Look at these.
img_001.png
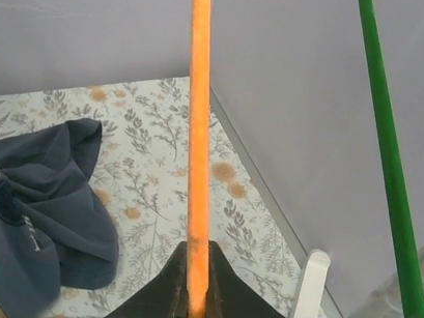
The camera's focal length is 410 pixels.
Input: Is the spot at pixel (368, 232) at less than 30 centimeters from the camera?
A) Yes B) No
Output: B
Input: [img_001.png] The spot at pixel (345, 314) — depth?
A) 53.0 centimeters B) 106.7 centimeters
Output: A
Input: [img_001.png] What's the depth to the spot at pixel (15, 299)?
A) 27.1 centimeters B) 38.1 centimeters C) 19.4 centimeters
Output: B
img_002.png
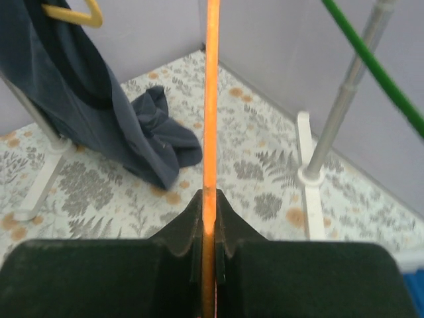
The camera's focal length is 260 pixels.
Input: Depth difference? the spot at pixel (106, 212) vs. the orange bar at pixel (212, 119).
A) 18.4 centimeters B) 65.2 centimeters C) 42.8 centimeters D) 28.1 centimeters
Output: C
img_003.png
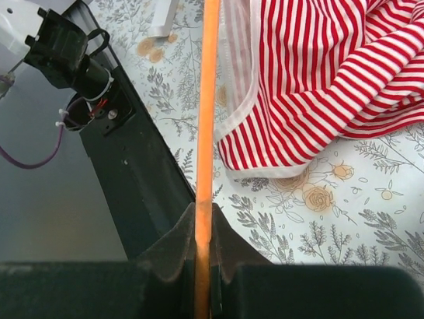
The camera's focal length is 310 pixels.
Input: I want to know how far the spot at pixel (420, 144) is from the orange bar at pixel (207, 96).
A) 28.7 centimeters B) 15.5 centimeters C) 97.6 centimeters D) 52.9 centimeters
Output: A
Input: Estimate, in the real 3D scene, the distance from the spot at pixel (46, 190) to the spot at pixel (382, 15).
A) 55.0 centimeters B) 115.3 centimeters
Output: A
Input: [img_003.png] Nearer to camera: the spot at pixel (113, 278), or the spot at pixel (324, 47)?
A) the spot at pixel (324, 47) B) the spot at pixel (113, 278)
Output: B
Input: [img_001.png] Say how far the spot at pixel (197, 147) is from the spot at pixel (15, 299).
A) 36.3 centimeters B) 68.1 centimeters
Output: A
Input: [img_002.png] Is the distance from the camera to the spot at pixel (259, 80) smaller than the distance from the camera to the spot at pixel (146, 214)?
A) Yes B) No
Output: B
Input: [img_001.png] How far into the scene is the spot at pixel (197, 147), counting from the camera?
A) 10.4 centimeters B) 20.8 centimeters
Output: A
